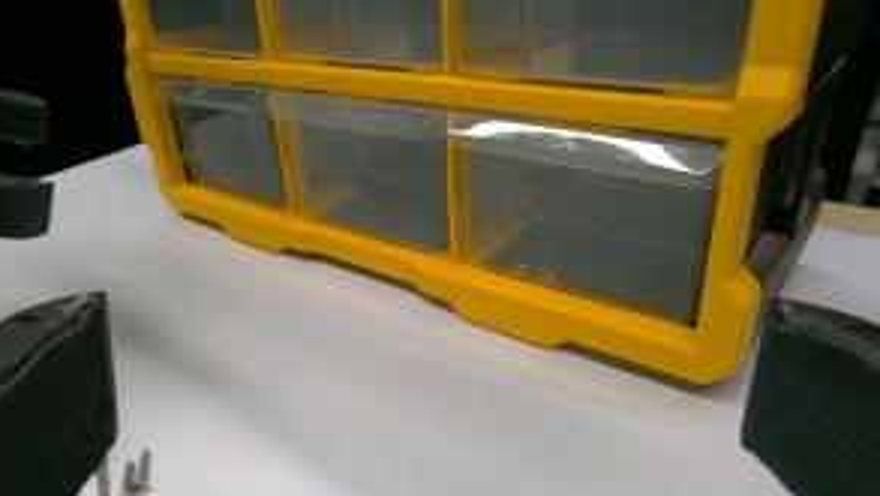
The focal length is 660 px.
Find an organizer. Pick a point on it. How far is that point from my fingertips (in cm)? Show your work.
Where the fingertips would meet: at (414, 302), depth ≈ 11.2 cm
Organizer: at (566, 311), depth ≈ 29.0 cm
Ahead = object depth - fingertip depth = 29.0 - 11.2 = 17.8 cm
Right of the fingertips ≈ 8.1 cm
Down from the fingertips ≈ 1.4 cm
Total distance = √(ahead² + right² + down²) = √(17.8² + 8.1² + 1.4²) = 19.6 cm
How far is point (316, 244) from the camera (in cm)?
39.5
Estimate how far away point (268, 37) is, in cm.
35.6
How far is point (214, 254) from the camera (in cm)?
43.6
